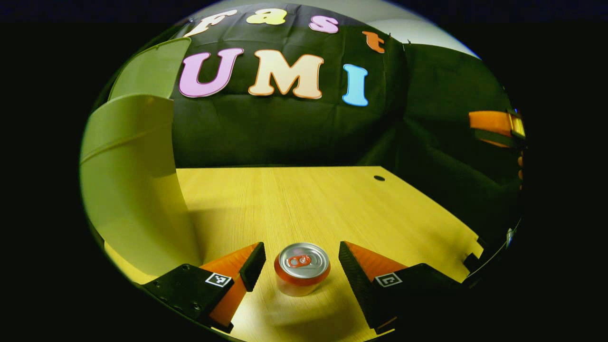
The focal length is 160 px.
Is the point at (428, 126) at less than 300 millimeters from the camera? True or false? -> False
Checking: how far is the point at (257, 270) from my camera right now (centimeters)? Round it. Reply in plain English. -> The point at (257, 270) is at a depth of 10 centimeters.
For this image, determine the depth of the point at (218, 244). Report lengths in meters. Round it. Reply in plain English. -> The range from the camera to the point at (218, 244) is 0.20 meters.
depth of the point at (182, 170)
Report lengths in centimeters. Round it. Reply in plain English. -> Looking through the camera, the point at (182, 170) is about 44 centimeters away.
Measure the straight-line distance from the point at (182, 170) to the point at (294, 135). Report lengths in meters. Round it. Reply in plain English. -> The real-world distance between the point at (182, 170) and the point at (294, 135) is approximately 0.52 meters.
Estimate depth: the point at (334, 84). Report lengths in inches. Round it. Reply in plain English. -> The point at (334, 84) sits 24 inches from the camera.
